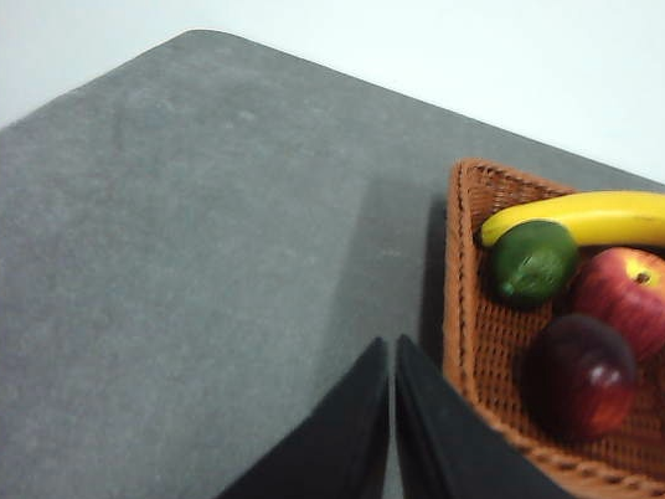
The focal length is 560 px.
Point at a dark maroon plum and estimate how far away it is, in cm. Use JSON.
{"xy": [583, 374], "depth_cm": 29.5}
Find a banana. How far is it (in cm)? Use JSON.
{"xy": [618, 219], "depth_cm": 44.0}
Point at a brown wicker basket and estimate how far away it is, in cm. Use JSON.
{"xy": [463, 292], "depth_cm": 31.7}
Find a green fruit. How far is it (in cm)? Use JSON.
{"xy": [535, 258], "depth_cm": 38.1}
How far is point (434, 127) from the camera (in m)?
0.680
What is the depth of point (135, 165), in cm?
42.1
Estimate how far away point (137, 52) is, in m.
0.728
